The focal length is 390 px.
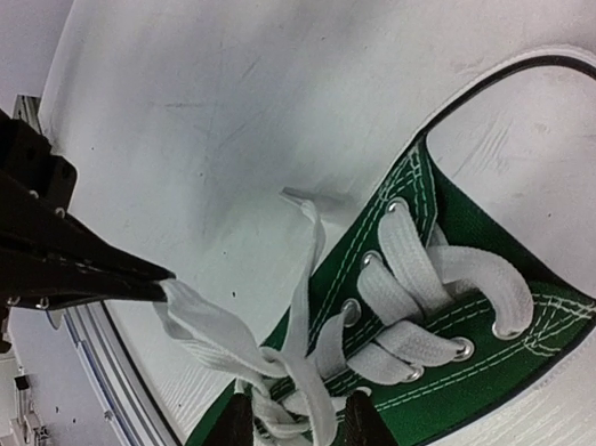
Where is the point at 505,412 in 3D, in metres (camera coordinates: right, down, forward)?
(0.082, 0.076, 0.130)

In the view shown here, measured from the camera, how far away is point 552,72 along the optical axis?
8.2 centimetres

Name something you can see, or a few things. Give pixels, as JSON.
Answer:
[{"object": "lace knot", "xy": [306, 373]}]

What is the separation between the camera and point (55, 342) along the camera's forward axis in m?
0.442

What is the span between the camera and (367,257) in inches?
4.70

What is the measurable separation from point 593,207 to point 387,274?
5.9cm

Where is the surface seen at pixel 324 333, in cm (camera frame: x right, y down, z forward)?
(0.8, 3.4, 11.7)

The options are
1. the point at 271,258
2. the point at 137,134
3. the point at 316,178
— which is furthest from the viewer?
the point at 137,134

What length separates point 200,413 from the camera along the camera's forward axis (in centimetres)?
25.4

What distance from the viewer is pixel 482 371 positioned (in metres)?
0.106

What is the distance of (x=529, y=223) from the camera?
89 mm

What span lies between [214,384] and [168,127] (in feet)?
0.581

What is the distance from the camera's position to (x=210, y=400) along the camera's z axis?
9.63 inches

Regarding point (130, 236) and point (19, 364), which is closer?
point (130, 236)

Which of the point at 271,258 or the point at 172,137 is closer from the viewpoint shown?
the point at 271,258

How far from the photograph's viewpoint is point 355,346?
112 mm

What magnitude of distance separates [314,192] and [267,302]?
0.215 ft

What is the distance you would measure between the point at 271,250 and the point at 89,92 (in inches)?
11.51
